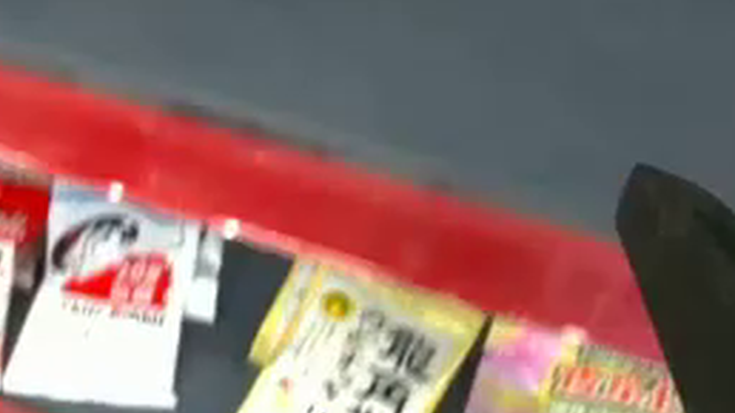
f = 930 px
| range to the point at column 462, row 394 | 748 mm |
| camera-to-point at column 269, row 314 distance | 761 mm |
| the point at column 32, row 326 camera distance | 709 mm |
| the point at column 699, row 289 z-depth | 114 mm |
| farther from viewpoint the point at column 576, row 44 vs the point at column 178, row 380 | The point at column 178, row 380 |
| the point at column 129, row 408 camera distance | 703 mm |
